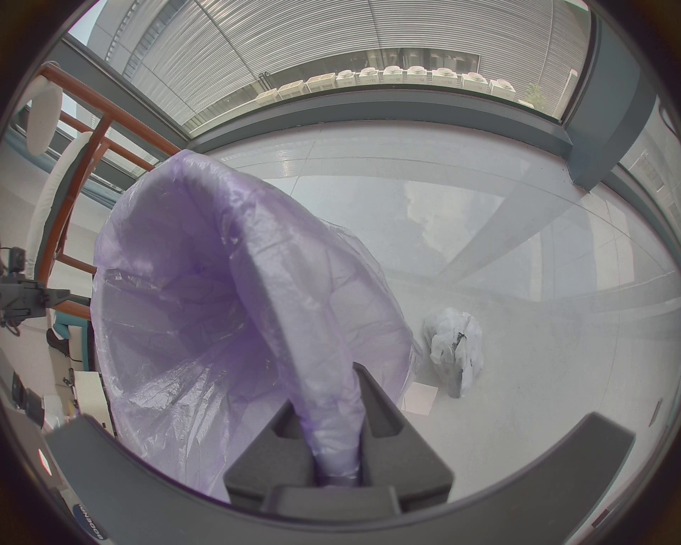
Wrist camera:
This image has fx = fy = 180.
The depth of the spot at x=437, y=358 is 18.3 cm.
The direct distance between the spot at x=389, y=155 and the spot at x=437, y=358 works out to 36.2 cm.
The spot at x=446, y=143 lies at roughly 29.7 cm from the camera.
The distance separating the spot at x=280, y=135 and the spot at x=394, y=125 is roughly 32.2 cm.
The actual distance between the spot at x=446, y=143 and the spot at x=383, y=168 is close to 15.1 cm.
The z-distance from the camera to the spot at x=394, y=125 is 34.0 cm.
